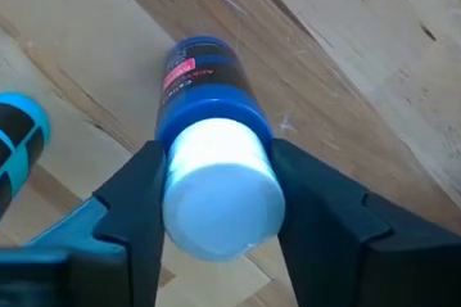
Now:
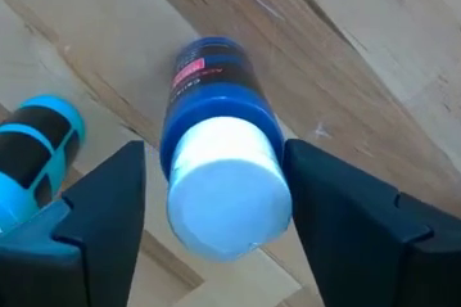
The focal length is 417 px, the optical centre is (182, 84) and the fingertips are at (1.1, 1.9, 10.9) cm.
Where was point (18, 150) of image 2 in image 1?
out of view
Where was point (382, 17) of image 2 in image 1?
[343, 12]
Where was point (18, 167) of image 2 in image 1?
out of view
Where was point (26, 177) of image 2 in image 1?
out of view
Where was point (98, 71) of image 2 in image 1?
[63, 67]
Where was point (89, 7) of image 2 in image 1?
[51, 2]
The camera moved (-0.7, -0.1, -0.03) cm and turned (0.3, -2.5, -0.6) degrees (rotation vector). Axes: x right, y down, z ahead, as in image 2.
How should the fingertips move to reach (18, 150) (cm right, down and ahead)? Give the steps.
In image 1: out of view, so can't triangulate
Depth ~ 14.0 cm
Right of the camera = (x - centre x) * depth / focal length = (18 - 182) * 14.0 / 417 = -5.5 cm
Down from the camera = (y - centre y) * depth / focal length = (150 - 84) * 14.0 / 417 = 2.2 cm
Offset = (right, down, depth) - fingertips = (-5.5, 2.2, 14.0) - (1.1, 1.9, 10.9) = (-6.6, 0.3, 3.1) cm
Is that point where the fingertips would close? no
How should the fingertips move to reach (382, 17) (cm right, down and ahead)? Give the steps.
In image 1: (343, 12)
Lens distortion: small
With the camera's turn undone = (343, 12) rotated by (-0.3, 2.5, 0.6) degrees = (365, 15)
Shift in x = 365 - 382 = -17 px
Pixels from centre = 365 - 182 = 183 px
Depth = (focal length * move right - pixels from centre * move ahead) / shift = (417 * (-0.7) - 183 * (-0.03)) / (-17) = (-291.9 - (-5.49)) / (-17) = -286.41 / (-17) = 16.8 cm
Right of the camera = (x - centre x) * depth / focal length = (382 - 182) * 16.8 / 417 = 8.1 cm
Down from the camera = (y - centre y) * depth / focal length = (17 - 84) * 16.8 / 417 = -2.7 cm
Offset = (right, down, depth) - fingertips = (8.1, -2.7, 16.8) - (1.1, 1.9, 10.9) = (7.0, -4.6, 5.9) cm
Is that point where the fingertips would close? no
